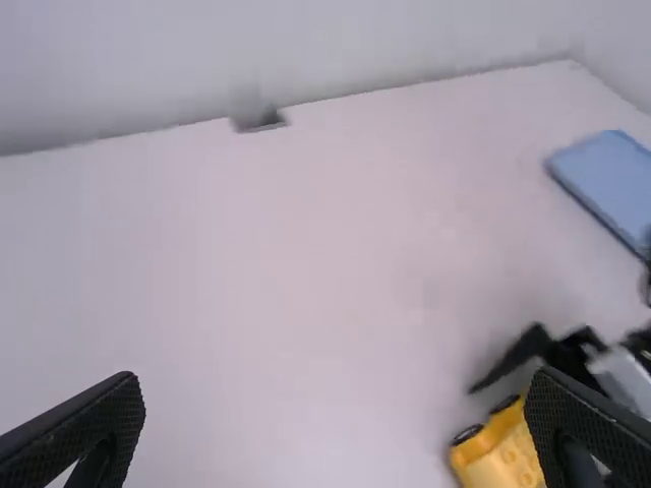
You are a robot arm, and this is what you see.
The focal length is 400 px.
Checking: how far is the surface at 569,328 from my camera right now?
A. 40.9 centimetres
B. 8.7 centimetres
C. 18.9 centimetres
A. 40.9 centimetres
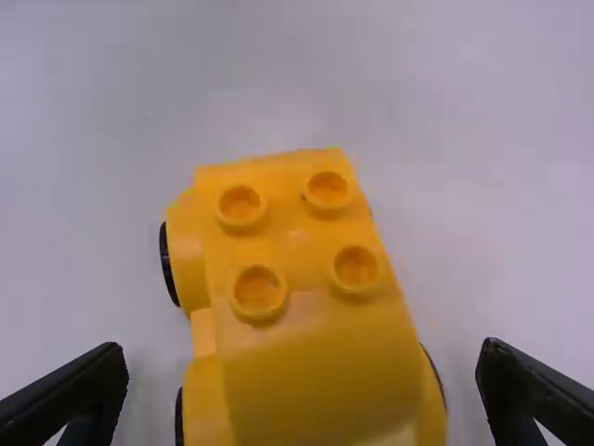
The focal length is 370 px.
Checking: how far is the surface at 16,325 from my camera right now?
A. 20.0 centimetres
B. 11.2 centimetres
B. 11.2 centimetres
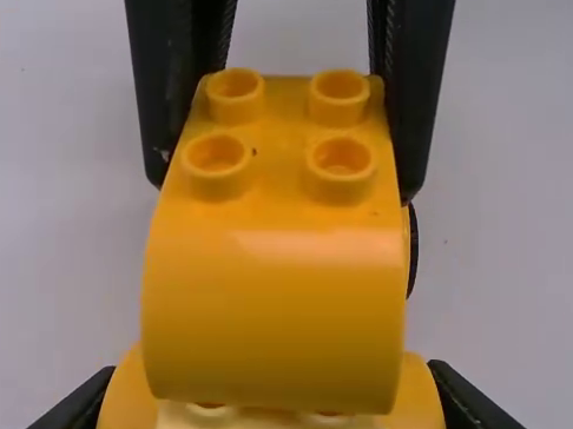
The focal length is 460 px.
Checking: how far is the surface at 18,47 from my camera right now?
A. 21.0 centimetres
B. 43.9 centimetres
C. 4.8 centimetres
D. 10.1 centimetres
A. 21.0 centimetres
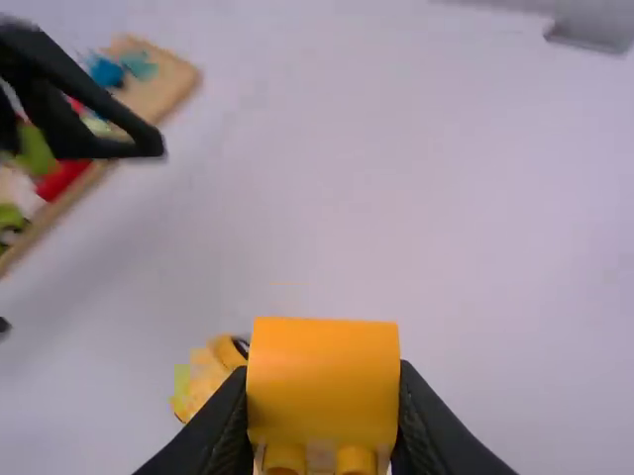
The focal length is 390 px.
Checking: how far is the surface at 238,234 from my camera right now?
A. 16.7 centimetres
B. 7.9 centimetres
C. 35.7 centimetres
D. 76.0 centimetres
C. 35.7 centimetres
